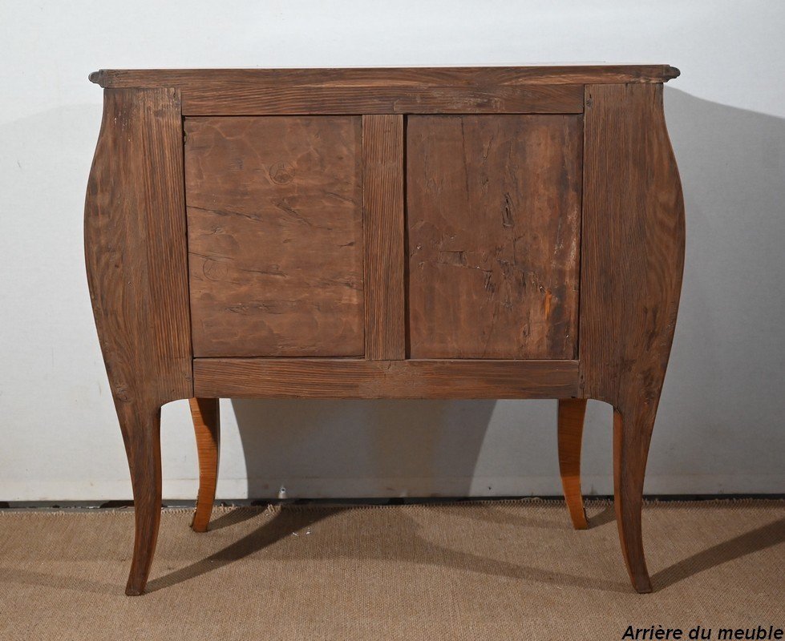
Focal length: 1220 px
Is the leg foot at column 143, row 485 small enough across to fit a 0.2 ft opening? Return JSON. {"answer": true}
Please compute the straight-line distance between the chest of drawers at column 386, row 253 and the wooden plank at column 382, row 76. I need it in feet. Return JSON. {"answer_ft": 0.9}
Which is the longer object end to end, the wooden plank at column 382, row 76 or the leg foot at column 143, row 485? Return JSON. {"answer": "wooden plank"}
